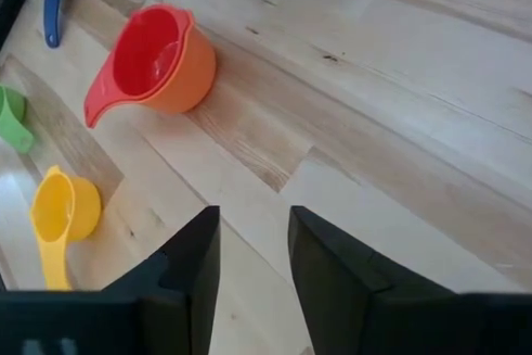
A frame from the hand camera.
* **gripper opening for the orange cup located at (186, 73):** 4.1 inches
